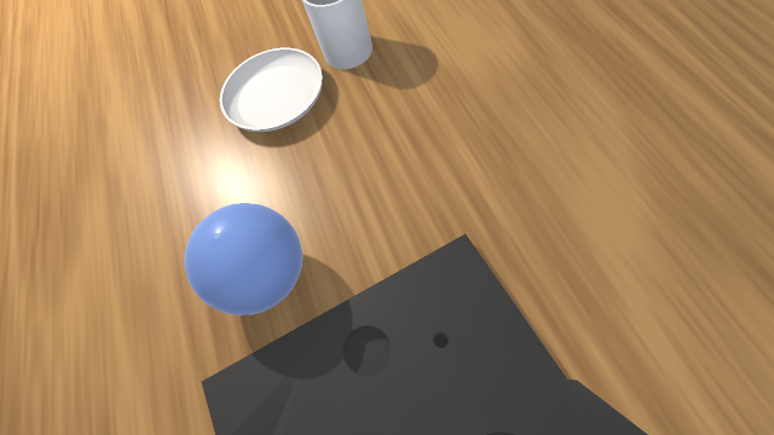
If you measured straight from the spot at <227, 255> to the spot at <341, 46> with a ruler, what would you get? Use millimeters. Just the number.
170
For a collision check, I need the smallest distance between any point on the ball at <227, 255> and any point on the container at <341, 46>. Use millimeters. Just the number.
130
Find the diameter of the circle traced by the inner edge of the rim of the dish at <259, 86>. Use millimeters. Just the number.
71
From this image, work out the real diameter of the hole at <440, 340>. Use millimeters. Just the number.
7
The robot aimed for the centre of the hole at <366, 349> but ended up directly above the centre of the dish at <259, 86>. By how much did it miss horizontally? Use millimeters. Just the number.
192
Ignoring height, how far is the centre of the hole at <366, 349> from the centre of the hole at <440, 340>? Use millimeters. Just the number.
36
